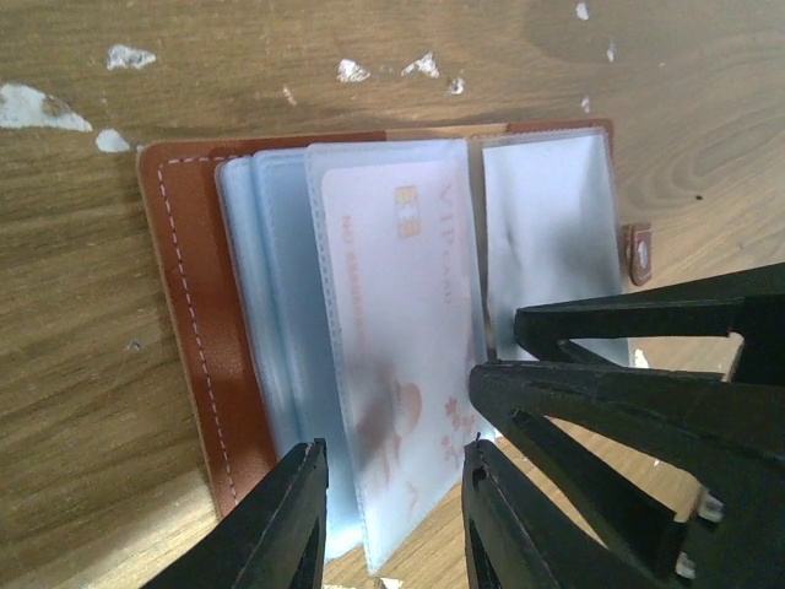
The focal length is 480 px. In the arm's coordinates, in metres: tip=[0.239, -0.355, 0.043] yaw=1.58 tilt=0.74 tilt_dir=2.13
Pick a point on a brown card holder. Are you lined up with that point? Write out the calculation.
Brown card holder: pixel (176, 168)
Where the gripper would land, going straight down: (362, 454)
Error right in the image ≈ -0.031 m
Error up in the image ≈ 0.061 m
Image right, in the arm's axes = (cos(yaw), sin(yaw)) = (cos(1.58), sin(1.58)) = (-0.009, 1.000)
Image up, in the arm's axes = (-sin(yaw), cos(yaw)) = (-1.000, -0.009)
Move = error right × image right + error up × image up = -0.031 × (-0.009, 1.000) + 0.061 × (-1.000, -0.009) = (-0.061, -0.032) m
Target = tip + move = (0.239, -0.355) + (-0.061, -0.032) = (0.178, -0.387) m
Length of the move = √((-0.061)² + (-0.032)²) = 0.069 m
Lined up (within 0.02 m)? 0.069 ≥ 0.02, so no
